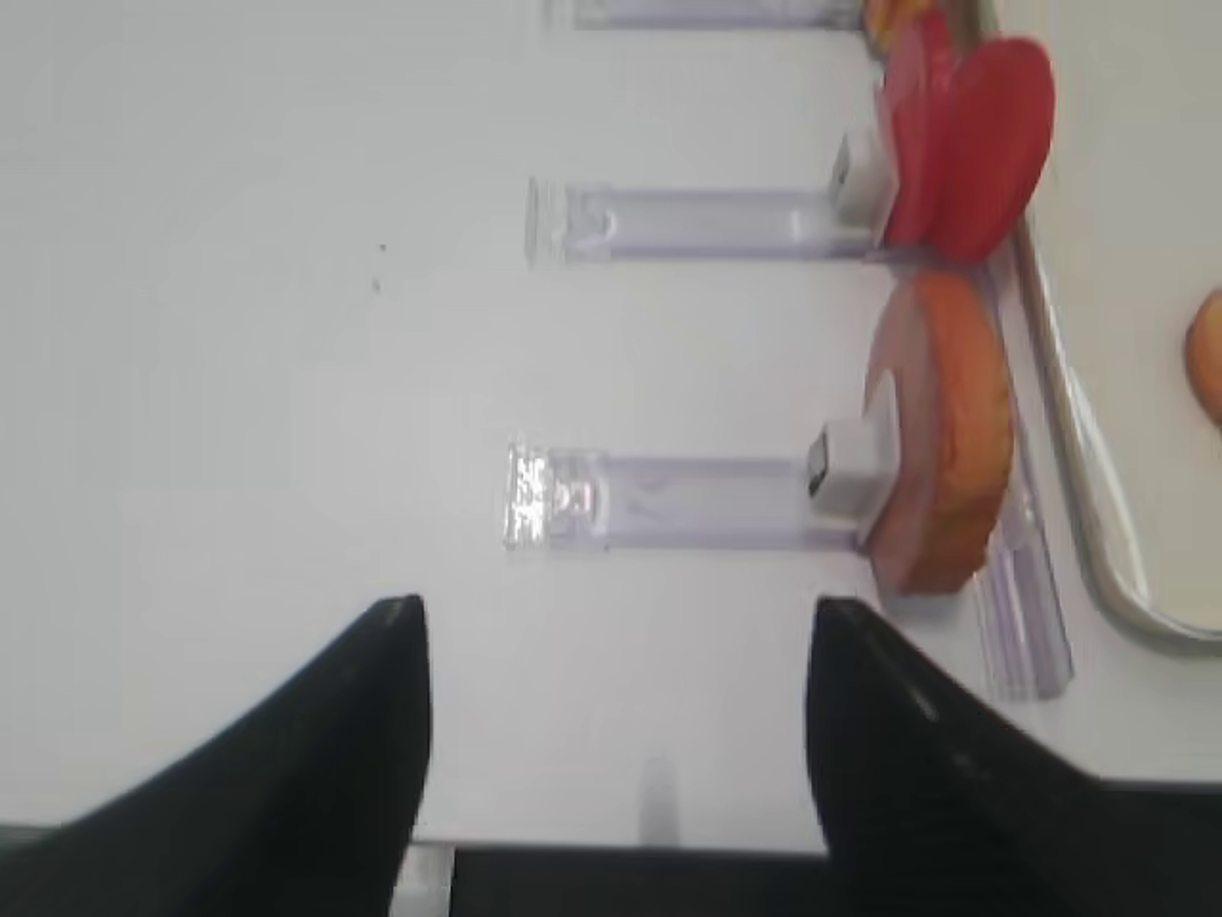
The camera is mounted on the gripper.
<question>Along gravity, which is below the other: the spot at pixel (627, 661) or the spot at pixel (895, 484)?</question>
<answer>The spot at pixel (627, 661)</answer>
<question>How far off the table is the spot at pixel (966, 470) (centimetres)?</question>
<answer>9.1 centimeters</answer>
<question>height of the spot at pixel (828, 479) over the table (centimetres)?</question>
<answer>3.7 centimeters</answer>
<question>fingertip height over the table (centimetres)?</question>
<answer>19.5 centimeters</answer>
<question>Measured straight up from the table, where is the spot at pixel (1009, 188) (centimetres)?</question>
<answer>6.4 centimeters</answer>
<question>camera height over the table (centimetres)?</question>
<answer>31.5 centimeters</answer>
